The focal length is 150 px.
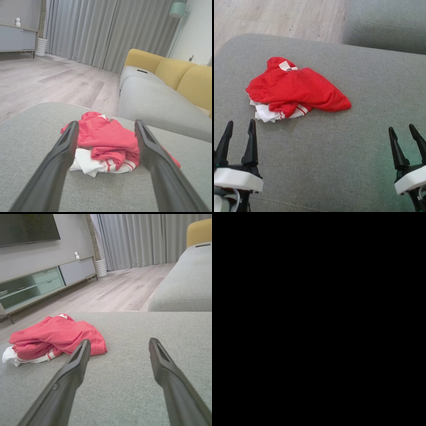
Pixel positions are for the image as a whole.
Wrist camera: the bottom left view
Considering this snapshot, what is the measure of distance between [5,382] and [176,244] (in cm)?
375.9

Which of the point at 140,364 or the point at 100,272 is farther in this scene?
the point at 100,272

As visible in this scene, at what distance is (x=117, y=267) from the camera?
404.1 cm

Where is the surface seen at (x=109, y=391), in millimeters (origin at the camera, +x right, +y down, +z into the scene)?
(5, 100, 196)

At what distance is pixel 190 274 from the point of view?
0.685m

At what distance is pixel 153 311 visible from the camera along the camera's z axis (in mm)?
624

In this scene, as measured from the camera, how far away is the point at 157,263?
3492 millimetres

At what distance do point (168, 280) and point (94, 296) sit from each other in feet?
4.941

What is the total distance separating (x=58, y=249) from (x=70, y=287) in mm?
722

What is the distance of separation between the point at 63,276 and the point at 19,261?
0.624 m

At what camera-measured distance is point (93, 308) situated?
1689 millimetres

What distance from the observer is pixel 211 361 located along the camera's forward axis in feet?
0.621

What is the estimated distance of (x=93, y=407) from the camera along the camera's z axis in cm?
18.3

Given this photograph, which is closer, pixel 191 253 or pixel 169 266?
pixel 191 253

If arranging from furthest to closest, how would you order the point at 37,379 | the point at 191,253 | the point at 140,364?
the point at 191,253, the point at 37,379, the point at 140,364

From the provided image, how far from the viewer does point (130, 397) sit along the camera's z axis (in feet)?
0.589

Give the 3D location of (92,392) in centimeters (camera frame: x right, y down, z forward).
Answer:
(-2.0, 10.5, 20.5)
